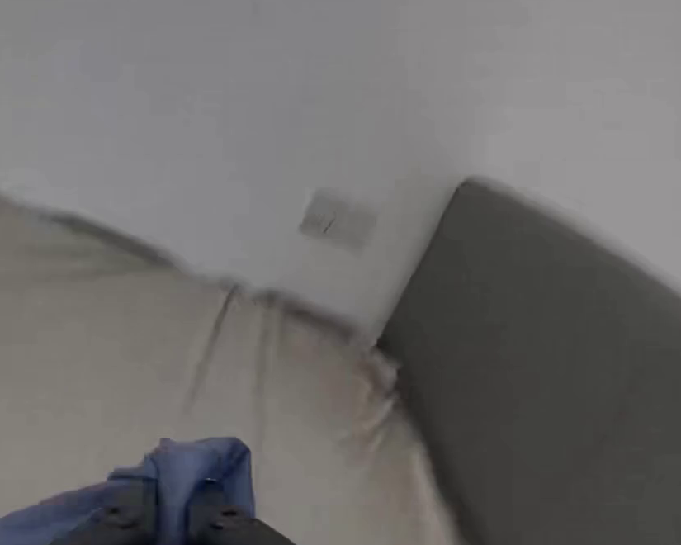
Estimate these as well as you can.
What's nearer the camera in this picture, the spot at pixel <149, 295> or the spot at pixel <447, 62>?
spot at pixel <149, 295>

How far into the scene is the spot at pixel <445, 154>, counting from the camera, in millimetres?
1202

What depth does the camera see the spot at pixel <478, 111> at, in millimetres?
1178

